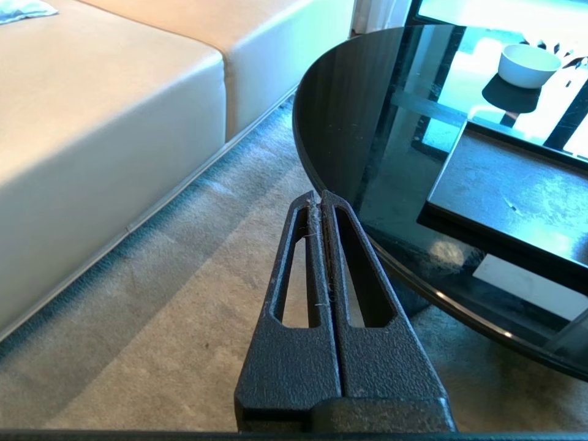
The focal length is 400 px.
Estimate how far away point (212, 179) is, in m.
1.234
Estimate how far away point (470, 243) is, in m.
0.505
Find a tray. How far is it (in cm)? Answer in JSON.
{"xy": [522, 199], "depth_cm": 56.0}
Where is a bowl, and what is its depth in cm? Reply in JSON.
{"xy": [530, 63], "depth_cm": 83.0}
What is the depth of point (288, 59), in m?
1.192
